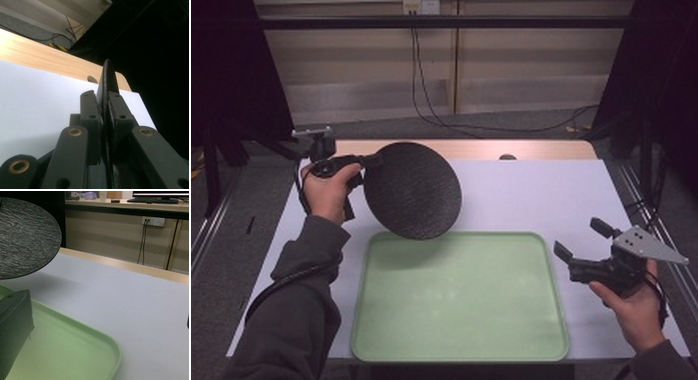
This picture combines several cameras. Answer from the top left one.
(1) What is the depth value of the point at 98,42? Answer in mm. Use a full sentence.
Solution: Relative to the camera, the point at 98,42 sits at a depth of 1545 mm.
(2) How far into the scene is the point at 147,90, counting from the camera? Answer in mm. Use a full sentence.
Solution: The point at 147,90 appears at a camera distance of 1387 mm.
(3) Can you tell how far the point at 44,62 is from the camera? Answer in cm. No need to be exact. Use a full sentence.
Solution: The point at 44,62 appears at a camera distance of 38 cm.
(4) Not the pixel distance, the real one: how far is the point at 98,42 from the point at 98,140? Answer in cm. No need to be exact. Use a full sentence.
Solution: The segment joining the point at 98,42 and the point at 98,140 has a length of 155 cm.
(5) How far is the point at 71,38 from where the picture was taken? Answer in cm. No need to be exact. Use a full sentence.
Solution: The camera sees the point at 71,38 at a depth of 208 cm.
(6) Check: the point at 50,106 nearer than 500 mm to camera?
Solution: yes
